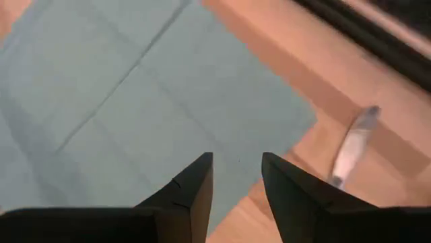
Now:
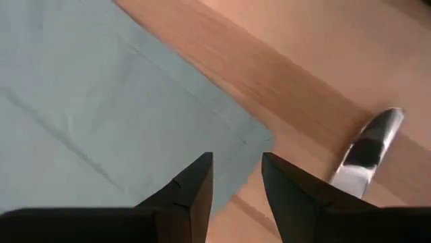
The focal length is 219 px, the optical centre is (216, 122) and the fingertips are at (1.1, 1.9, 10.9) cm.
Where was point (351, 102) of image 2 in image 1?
[351, 100]
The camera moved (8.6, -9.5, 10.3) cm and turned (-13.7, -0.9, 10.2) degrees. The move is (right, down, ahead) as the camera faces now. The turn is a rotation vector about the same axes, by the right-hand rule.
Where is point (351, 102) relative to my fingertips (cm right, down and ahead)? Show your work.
Same point in image 1: (351, 100)
Lens distortion: small
Without the rotation = (351, 100) rotated by (13.7, 0.9, -10.2) degrees = (354, 18)
Shift in y = 18 − 102 = -84 px
Pixels from centre = 18 − 122 = -104 px
Depth = (focal length × move down − pixels from centre × move ahead) / shift = (219 × (-9.5) − (-104) × 10.3) / (-84) = (-2080.5 − (-1071.2)) / (-84) = -1009.3 / (-84) = 12.0 cm
Right of the camera = (x − centre x) × depth / focal length = (351 − 216) × 12.0 / 219 = 7.4 cm
Down from the camera = (y − centre y) × depth / focal length = (102 − 122) × 12.0 / 219 = -1.1 cm
From the fingertips = (right, down, depth) − fingertips = (7.4, -1.1, 12.0) − (1.1, 1.9, 10.9) = (6.3, -3.0, 1.1) cm
Between the fingers? no
